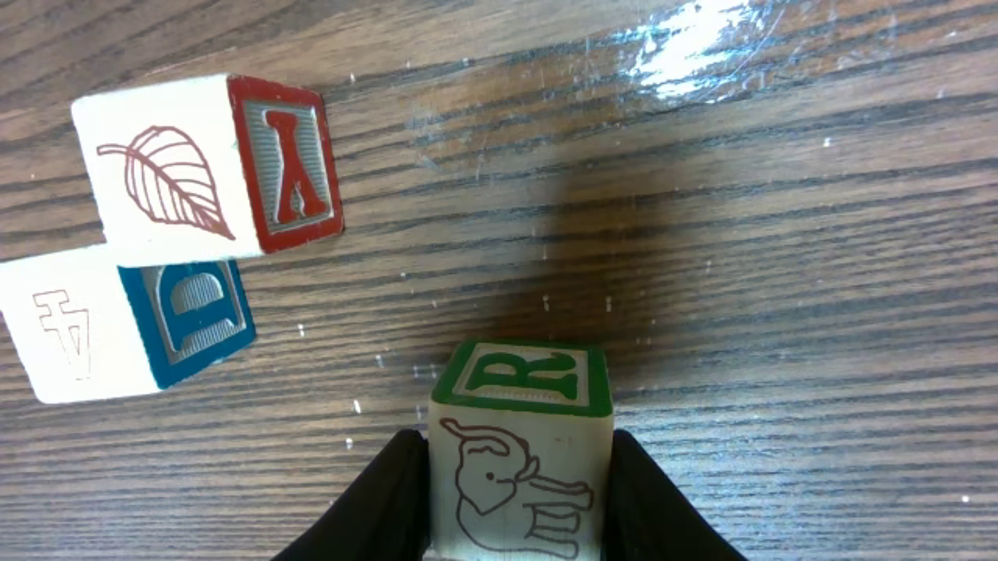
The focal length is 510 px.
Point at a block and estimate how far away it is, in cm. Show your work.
Pixel: (521, 410)
Opposite edges: (431, 449), (610, 449)
Size in the image = 610 − 431 = 179 px
Actual size ≈ 2.8 cm
Depth = focal length × actual size ÷ size in the image = 510 × 2.8 ÷ 179 = 8.0 cm
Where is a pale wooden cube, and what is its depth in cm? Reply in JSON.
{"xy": [119, 329], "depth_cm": 9.3}
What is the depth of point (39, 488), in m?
0.152
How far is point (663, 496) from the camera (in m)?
0.068
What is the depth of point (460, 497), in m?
0.082
